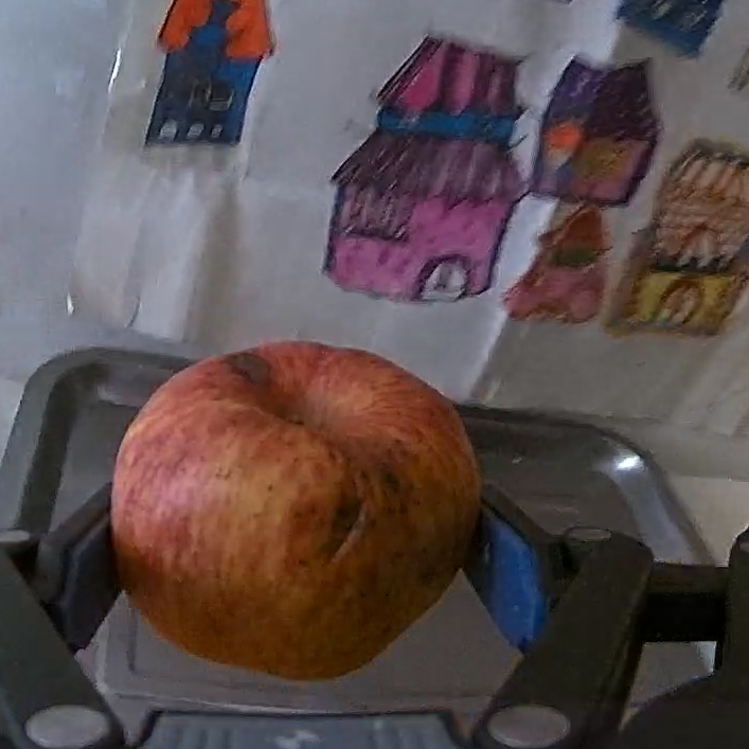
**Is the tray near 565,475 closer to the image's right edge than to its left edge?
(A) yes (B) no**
(A)

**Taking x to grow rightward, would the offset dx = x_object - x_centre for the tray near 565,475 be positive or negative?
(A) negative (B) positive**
(B)

